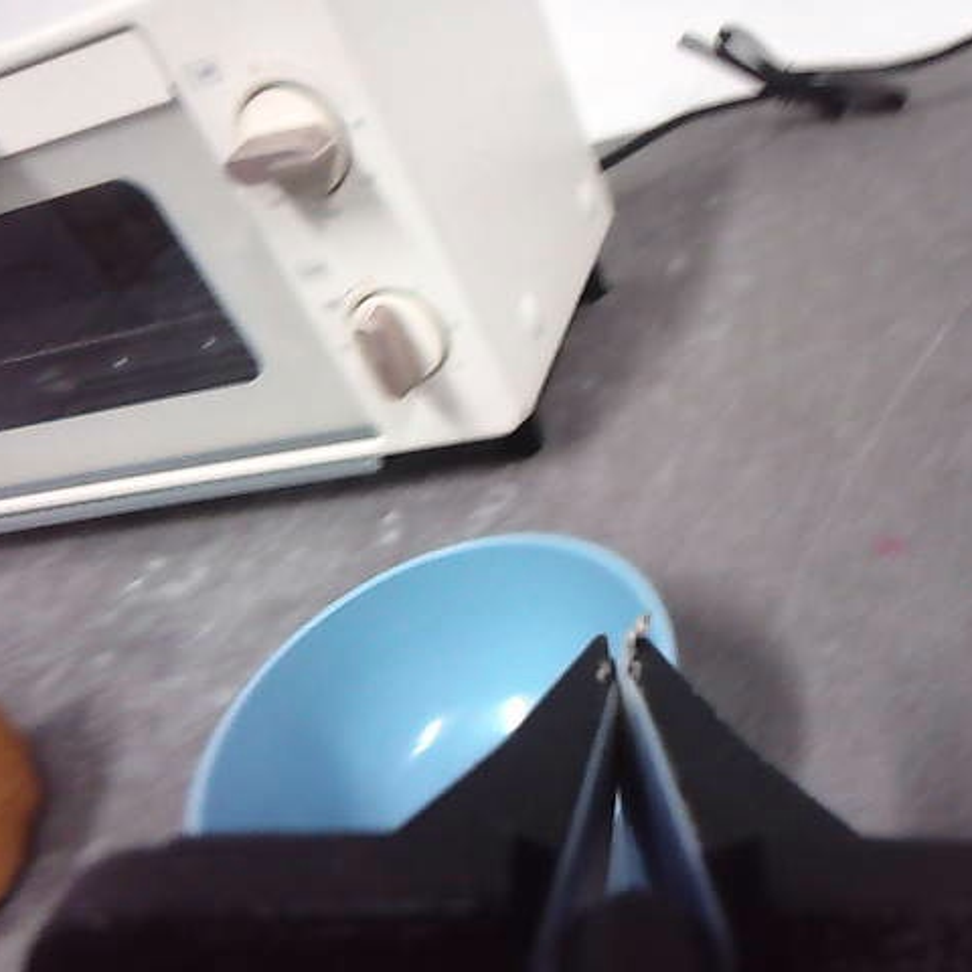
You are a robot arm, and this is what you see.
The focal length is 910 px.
Q: Which way to the blue bowl near x=412, y=677 from the tool tip, left or right?
A: left
Q: Would the gripper still be short of the blue bowl near x=412, y=677 after advancing 30 centimeters in the direction it points?
A: no
